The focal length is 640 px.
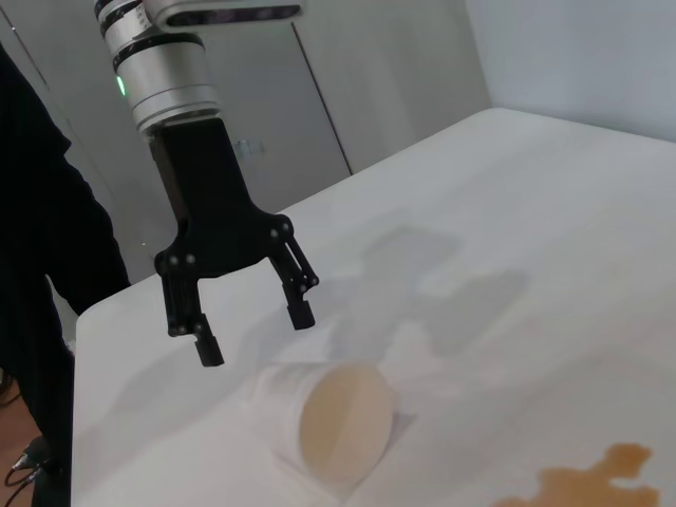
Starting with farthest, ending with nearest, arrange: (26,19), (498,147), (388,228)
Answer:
(26,19) > (498,147) > (388,228)

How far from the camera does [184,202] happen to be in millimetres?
370

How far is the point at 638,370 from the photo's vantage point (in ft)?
1.256

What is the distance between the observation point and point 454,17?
3.433 feet

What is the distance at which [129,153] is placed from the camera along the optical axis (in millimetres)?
1738

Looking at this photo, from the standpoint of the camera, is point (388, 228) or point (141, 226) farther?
point (141, 226)

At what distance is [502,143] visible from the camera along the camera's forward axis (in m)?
0.750

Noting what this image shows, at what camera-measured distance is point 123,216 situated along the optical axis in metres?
1.799

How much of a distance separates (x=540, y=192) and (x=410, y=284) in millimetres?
170

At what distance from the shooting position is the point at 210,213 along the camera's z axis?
1.235 ft

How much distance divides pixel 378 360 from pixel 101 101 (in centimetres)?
144.4

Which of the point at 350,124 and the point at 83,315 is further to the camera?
the point at 350,124

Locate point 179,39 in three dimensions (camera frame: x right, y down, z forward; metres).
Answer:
(-0.092, -0.120, 0.359)

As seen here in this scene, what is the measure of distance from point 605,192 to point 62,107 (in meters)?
1.472

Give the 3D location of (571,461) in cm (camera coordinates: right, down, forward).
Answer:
(12.1, 11.0, 34.3)

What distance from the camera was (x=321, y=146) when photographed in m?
1.851

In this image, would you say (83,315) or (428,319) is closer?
(428,319)

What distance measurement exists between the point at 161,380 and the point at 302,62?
134.8 cm

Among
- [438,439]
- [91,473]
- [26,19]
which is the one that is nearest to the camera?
[438,439]

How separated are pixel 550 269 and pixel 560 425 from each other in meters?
0.162

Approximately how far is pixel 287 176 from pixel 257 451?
148.9 cm

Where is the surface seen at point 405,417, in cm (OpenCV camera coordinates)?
(3.8, 10.4, 41.1)

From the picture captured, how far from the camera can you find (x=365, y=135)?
1614mm
